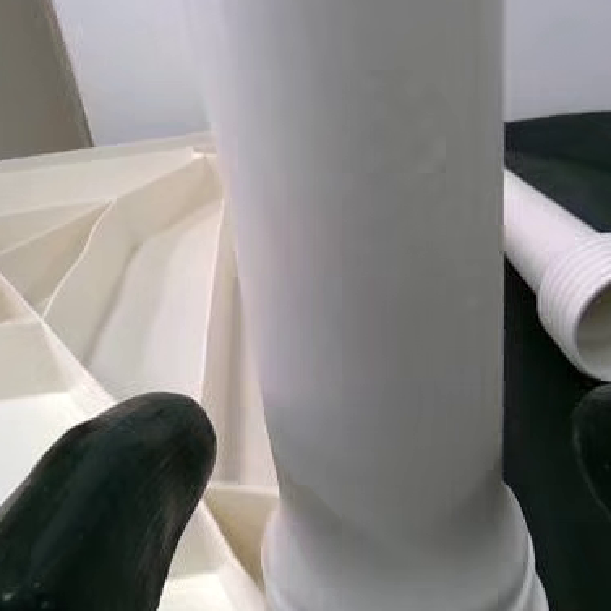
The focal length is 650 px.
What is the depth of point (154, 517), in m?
0.079
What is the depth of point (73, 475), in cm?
7.0
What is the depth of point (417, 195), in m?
0.071
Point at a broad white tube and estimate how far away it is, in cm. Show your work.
Position in the image: (559, 256)
Opposite edges: (553, 340), (610, 234)
Size in pixels = sqrt((610 - 553)**2 + (340 - 234)**2) = 120 px
Actual size ~ 4.3 cm
Depth = focal length * actual size / size in pixels = 650 * 4.3 / 120 = 23.3 cm
